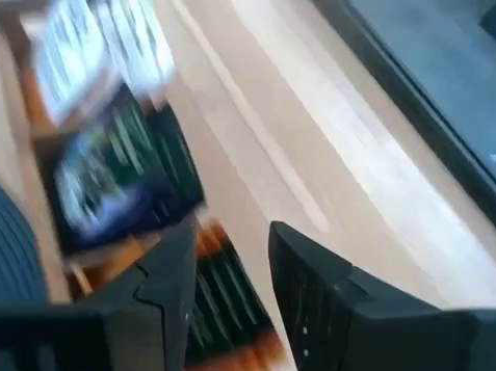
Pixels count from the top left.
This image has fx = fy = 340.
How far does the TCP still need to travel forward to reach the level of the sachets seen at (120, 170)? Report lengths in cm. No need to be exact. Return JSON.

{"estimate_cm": 7}

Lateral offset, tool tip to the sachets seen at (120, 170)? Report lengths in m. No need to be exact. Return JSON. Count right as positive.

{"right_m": -0.05}

